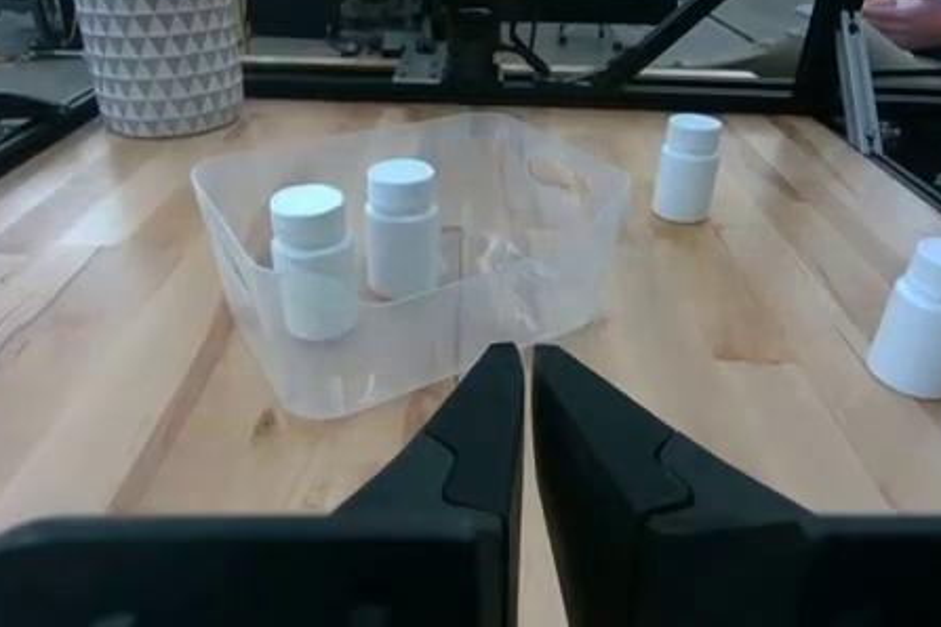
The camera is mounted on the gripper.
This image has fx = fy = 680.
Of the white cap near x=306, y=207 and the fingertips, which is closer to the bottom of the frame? The fingertips are closer to the bottom edge than the white cap near x=306, y=207.
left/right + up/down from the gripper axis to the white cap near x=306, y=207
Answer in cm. Move the gripper 8.4cm to the left and 3.1cm down.
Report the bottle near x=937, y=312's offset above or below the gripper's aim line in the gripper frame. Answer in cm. The TCP, moving up or down in the end effector's frame to center on the bottle near x=937, y=312, needs to go 7.6cm down.
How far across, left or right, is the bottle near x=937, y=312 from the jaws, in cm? It's 20.9cm to the right.
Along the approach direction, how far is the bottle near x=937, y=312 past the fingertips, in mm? About 190mm along the axis.
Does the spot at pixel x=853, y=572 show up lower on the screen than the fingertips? Yes.
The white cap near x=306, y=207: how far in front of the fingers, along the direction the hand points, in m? About 0.208m.
